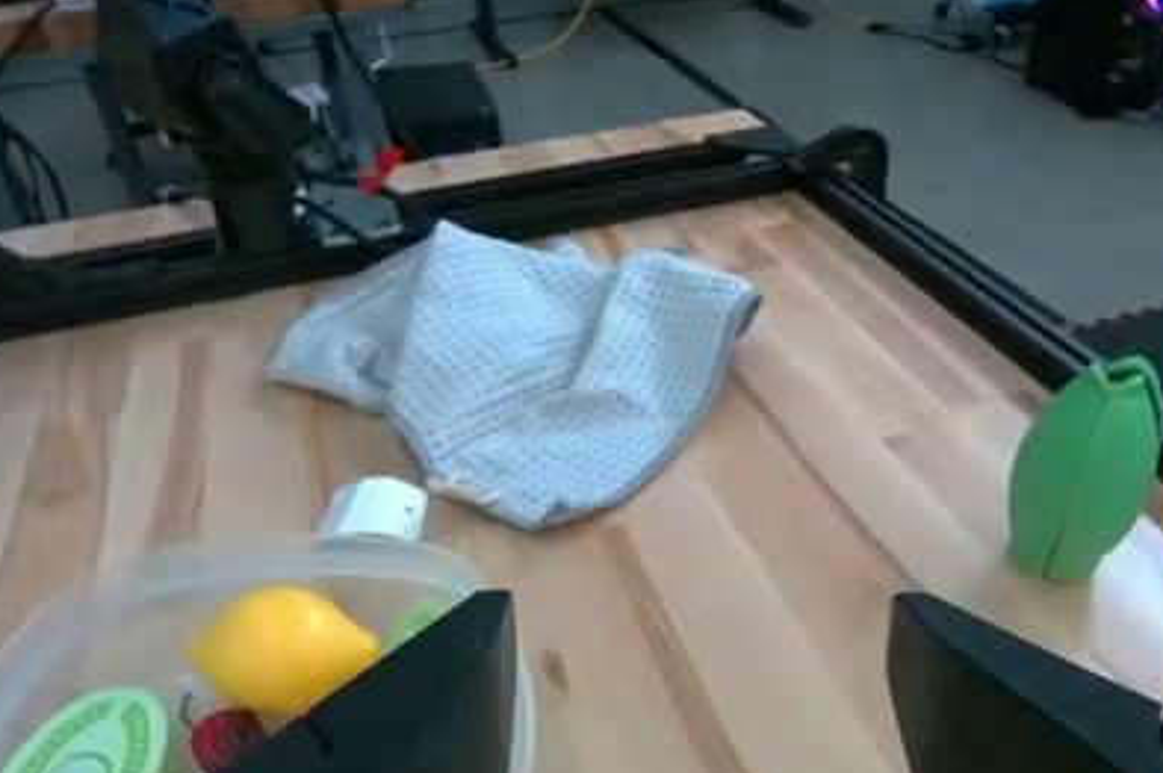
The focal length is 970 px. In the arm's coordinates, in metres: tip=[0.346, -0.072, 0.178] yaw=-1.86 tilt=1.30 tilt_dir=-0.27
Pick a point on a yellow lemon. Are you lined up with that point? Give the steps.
Yellow lemon: pixel (281, 647)
Spot straight below the gripper: below the image
Error right in the image ≈ -0.139 m
Error up in the image ≈ 0.145 m
Image right, in the arm's axes = (cos(yaw), sin(yaw)) = (cos(-1.86), sin(-1.86)) = (-0.285, -0.958)
Image up, in the arm's axes = (-sin(yaw), cos(yaw)) = (0.958, -0.285)
Move = error right * image right + error up * image up = -0.139 * (-0.285, -0.958) + 0.145 * (0.958, -0.285) = (0.179, 0.092) m
New position = tip + move = (0.346, -0.072) + (0.179, 0.092) = (0.525, 0.020) m
Distance to move = sqrt(0.179^2 + 0.092^2) = 0.201 m
Lined up (within 0.02 m)? 0.201 >= 0.02, so no
